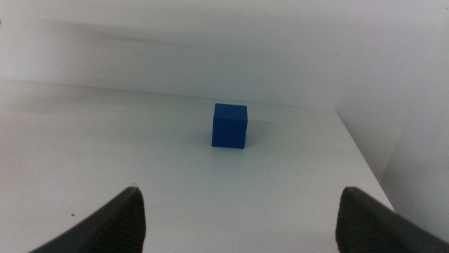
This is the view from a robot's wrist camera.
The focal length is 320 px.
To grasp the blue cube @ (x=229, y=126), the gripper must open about 5.0 cm.
